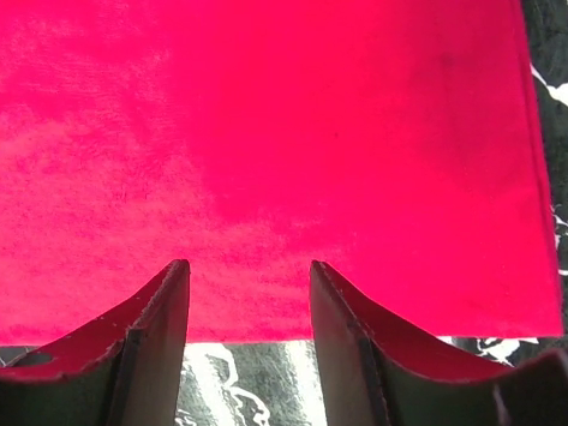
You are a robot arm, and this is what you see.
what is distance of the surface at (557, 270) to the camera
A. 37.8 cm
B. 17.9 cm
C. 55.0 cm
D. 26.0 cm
B.
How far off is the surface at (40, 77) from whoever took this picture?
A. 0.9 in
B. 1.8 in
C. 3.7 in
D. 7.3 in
D.
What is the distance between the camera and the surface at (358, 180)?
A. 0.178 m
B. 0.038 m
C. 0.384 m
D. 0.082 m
A.
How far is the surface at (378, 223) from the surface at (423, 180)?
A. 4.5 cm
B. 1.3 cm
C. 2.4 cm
C.
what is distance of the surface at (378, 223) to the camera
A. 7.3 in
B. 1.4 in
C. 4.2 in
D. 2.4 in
A.
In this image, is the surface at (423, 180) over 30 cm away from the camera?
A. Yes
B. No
B.
